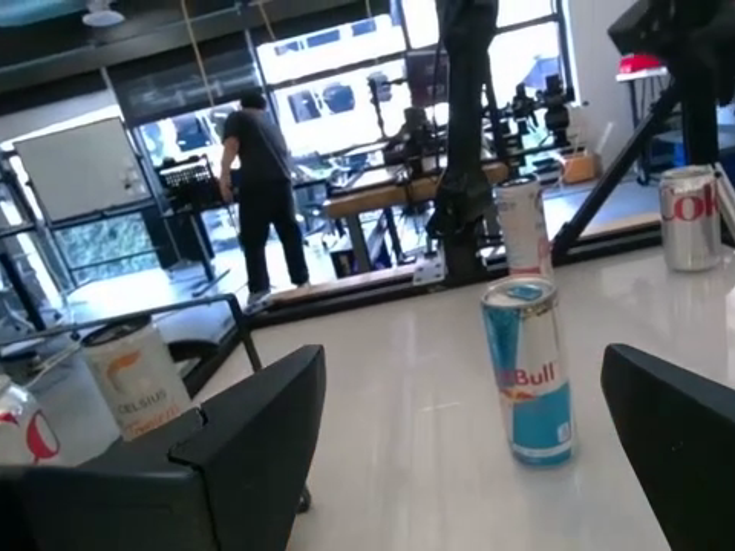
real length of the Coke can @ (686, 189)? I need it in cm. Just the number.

13.2

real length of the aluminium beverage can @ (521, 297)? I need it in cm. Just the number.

14.1

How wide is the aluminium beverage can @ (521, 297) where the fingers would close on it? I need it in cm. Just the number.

5.0

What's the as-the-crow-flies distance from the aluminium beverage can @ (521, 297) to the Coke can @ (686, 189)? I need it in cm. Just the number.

39.5

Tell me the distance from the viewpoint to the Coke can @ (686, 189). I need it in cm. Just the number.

60.4

